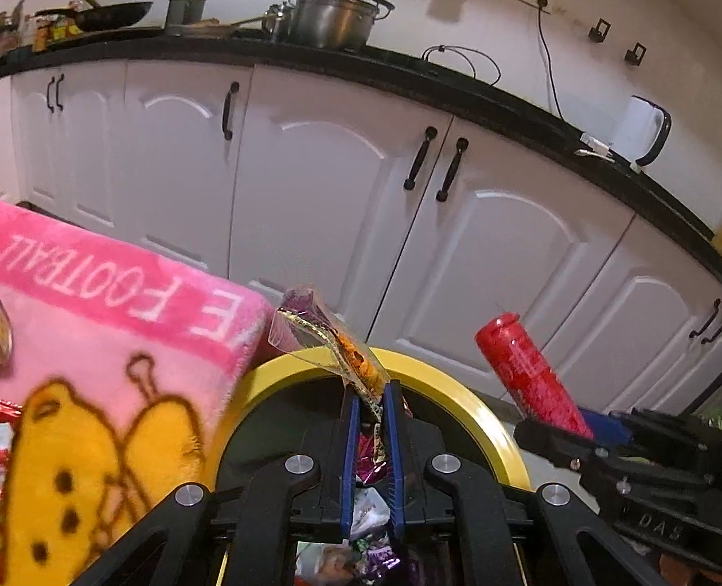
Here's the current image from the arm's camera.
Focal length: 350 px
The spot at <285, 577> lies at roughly 1.8 in from the camera.
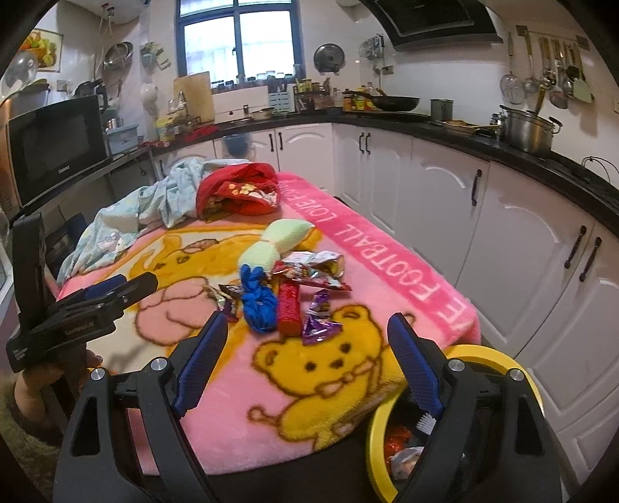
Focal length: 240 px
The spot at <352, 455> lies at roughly 8.0 in from the camera.
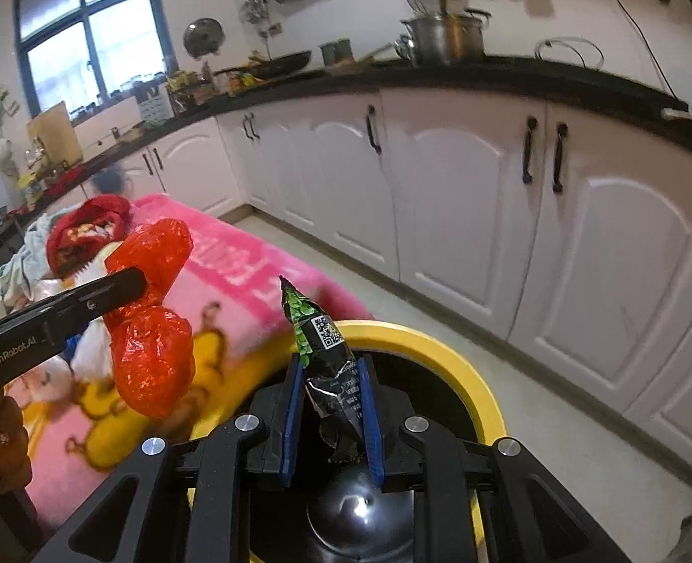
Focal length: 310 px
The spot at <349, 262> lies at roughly 49.1 in from the camera.
